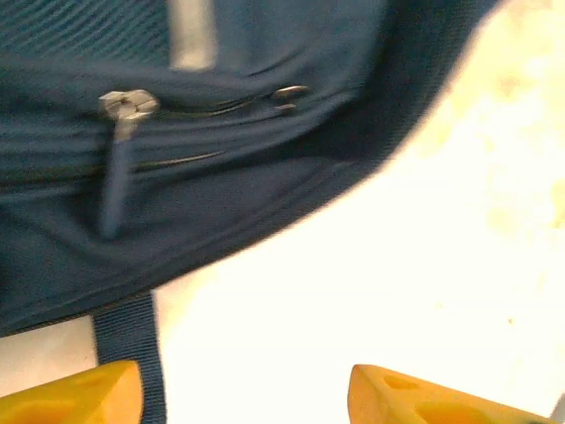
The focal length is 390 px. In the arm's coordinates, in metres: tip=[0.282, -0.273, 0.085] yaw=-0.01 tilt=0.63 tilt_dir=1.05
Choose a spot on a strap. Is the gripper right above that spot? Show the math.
Strap: at (125, 329)
Where the gripper would land: (185, 338)
Gap right in the picture ≈ -0.024 m
Gap up in the picture ≈ 0.005 m
Picture right, in the arm's axes = (cos(yaw), sin(yaw)) = (cos(-0.01), sin(-0.01)) = (1.000, -0.010)
Picture up, in the arm's axes = (-sin(yaw), cos(yaw)) = (0.010, 1.000)
Move = gap right × picture right + gap up × picture up = -0.024 × (1.000, -0.010) + 0.005 × (0.010, 1.000) = (-0.024, 0.005) m
Goal = tip + move = (0.282, -0.273) + (-0.024, 0.005) = (0.258, -0.268) m
Distance to move = √((-0.024)² + 0.005²) = 0.025 m
Lined up (within 0.02 m)? 0.025 ≥ 0.02, so no
